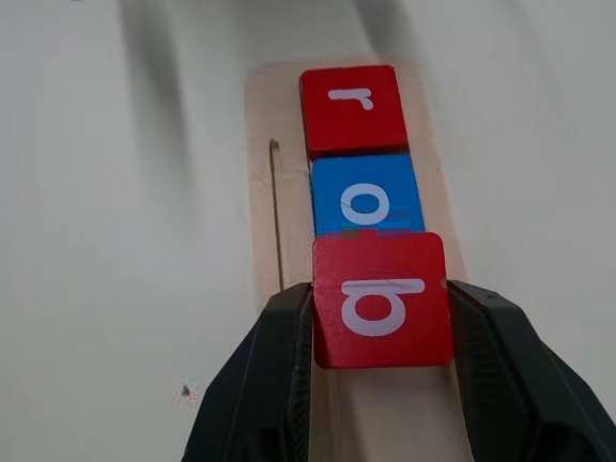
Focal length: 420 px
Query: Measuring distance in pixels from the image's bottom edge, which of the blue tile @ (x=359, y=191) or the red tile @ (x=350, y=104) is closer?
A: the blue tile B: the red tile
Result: A
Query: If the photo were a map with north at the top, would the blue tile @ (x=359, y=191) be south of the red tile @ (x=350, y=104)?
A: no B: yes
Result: B
